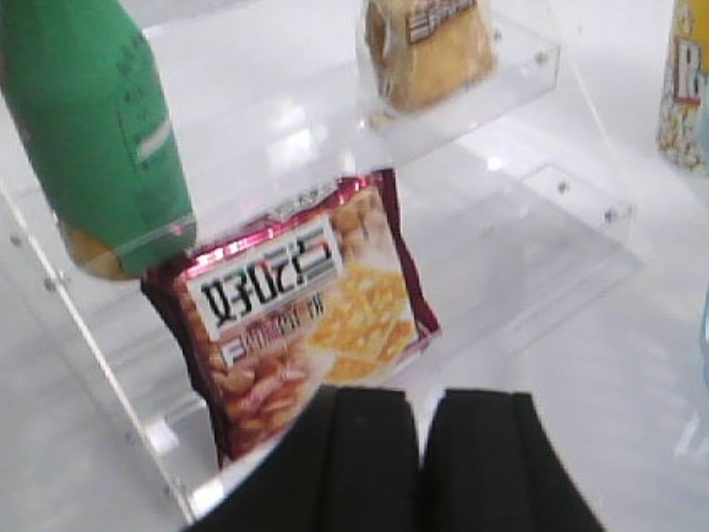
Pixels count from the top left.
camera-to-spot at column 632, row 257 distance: 56 centimeters
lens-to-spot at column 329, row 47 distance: 80 centimeters
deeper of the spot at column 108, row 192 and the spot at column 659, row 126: the spot at column 659, row 126
